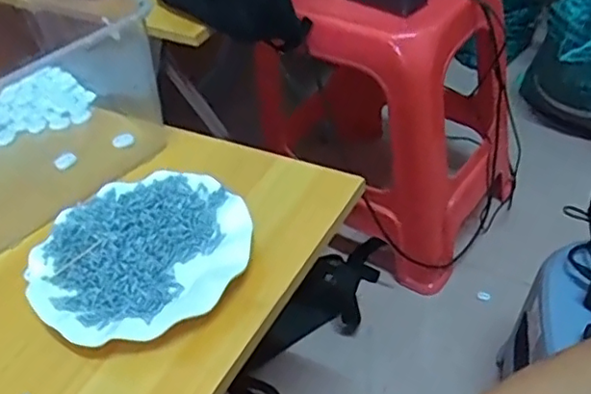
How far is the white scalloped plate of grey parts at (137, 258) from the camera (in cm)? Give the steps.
Opposite edges: (28, 258), (250, 258)
True size ≈ 19.4 cm
Size in pixels = 250 − 28 = 222 px
Focal length ≈ 610 px
Depth = focal length × true size ÷ size in pixels = 610 × 19.4 ÷ 222 = 53.3 cm
